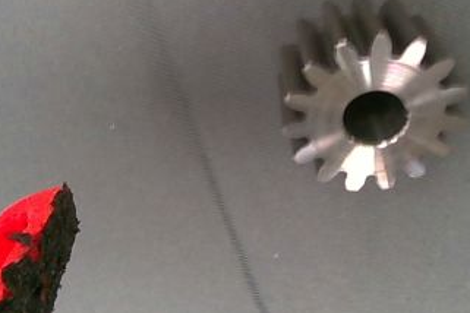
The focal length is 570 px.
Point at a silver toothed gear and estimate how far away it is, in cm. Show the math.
Location: (369, 108)
Endpoints: (299, 29), (423, 164)
Size in pixels = √((423 - 299)² + (164 - 29)²) = 183 px
Actual size ≈ 4.8 cm
Depth = focal length · actual size / size in pixels = 570 · 4.8 / 183 = 15.0 cm
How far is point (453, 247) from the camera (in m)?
0.192
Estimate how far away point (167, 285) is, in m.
0.198
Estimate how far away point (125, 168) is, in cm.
17.2
